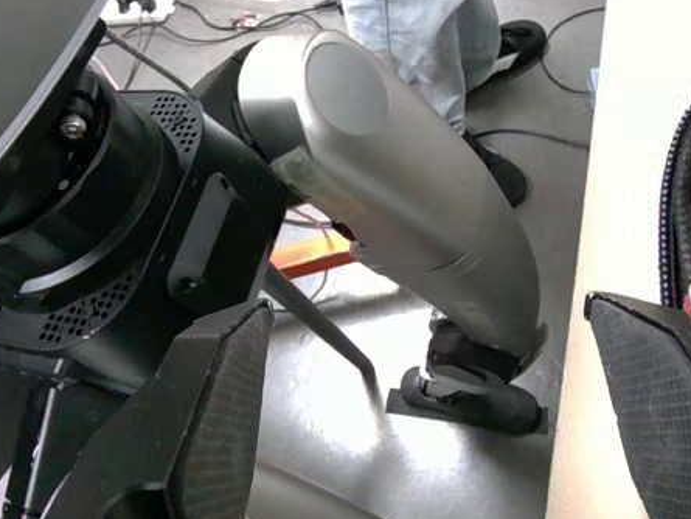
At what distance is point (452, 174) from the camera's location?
0.40 metres

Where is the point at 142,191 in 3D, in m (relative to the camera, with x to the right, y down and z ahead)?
(-0.073, -0.024, 0.223)

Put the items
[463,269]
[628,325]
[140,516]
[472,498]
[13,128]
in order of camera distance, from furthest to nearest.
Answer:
[472,498] → [463,269] → [13,128] → [628,325] → [140,516]

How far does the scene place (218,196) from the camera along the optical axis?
0.825ft

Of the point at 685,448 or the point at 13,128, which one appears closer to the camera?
the point at 685,448

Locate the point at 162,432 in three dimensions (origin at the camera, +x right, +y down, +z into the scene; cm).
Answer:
(-2.0, 1.9, 6.8)

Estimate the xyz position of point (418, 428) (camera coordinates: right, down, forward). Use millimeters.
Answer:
(119, 272, 983)

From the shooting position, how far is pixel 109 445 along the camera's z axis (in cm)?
6.7

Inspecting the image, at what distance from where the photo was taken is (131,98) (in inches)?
10.69

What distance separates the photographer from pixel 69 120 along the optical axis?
0.641 feet

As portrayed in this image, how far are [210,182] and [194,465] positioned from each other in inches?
7.71

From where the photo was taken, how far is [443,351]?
60.2cm

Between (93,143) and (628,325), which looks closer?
(628,325)

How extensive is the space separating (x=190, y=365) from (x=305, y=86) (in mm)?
259

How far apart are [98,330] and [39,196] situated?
0.05 m

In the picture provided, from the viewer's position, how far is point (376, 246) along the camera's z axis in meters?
0.40

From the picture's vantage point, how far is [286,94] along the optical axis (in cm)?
31.8

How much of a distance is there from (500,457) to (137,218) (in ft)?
2.73

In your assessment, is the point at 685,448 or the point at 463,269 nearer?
the point at 685,448

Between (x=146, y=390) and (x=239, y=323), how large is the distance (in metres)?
0.02

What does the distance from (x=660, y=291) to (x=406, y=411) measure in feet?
2.92

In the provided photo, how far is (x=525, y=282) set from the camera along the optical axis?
1.654ft

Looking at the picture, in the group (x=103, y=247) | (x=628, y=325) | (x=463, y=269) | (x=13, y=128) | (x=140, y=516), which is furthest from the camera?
(x=463, y=269)
